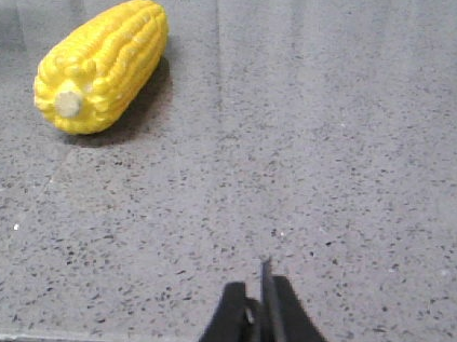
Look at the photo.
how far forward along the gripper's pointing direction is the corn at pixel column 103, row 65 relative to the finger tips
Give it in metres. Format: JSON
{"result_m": 0.18}
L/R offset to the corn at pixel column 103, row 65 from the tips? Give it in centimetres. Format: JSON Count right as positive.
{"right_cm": -8}
